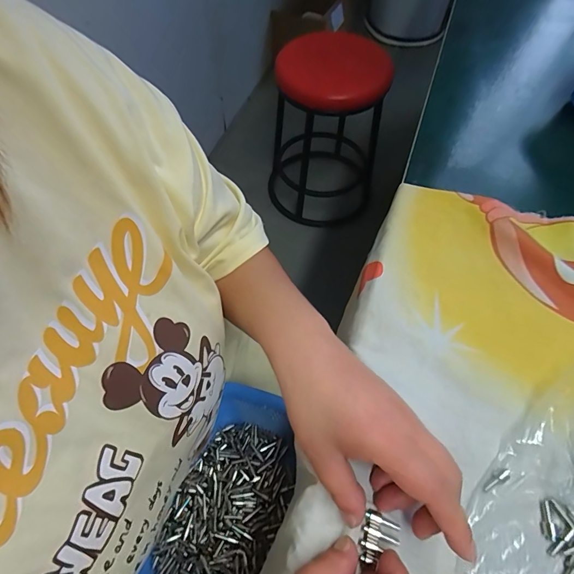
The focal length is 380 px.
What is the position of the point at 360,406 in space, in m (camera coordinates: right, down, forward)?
(0.042, 0.068, 0.214)

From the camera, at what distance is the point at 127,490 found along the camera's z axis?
0.731ft

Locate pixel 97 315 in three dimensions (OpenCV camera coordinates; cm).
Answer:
(-10.6, 1.6, 21.1)

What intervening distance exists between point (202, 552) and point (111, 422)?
219 millimetres

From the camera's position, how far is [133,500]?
0.745 ft

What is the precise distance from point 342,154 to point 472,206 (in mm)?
1239

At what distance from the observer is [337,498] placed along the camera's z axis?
23.2 cm

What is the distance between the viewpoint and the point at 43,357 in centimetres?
19.5

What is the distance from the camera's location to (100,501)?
0.684ft

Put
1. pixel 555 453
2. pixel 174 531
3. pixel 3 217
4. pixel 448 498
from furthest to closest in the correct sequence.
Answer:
1. pixel 174 531
2. pixel 555 453
3. pixel 448 498
4. pixel 3 217

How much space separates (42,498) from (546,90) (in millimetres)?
682

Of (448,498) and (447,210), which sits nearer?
(448,498)

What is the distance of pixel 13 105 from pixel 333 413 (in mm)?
225

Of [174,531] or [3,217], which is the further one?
[174,531]

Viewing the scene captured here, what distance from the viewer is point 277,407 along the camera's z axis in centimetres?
38.3

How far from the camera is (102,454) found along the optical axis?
0.214m

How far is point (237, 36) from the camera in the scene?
5.585ft

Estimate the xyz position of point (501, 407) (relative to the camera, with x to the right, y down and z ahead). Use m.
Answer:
(0.159, 0.089, 0.280)

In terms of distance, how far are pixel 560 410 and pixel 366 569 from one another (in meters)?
0.176

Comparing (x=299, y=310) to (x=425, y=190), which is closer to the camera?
(x=299, y=310)

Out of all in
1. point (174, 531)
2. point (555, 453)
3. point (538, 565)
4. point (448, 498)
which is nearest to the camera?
point (448, 498)

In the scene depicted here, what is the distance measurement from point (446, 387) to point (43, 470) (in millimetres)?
265

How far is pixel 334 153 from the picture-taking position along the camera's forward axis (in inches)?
60.99
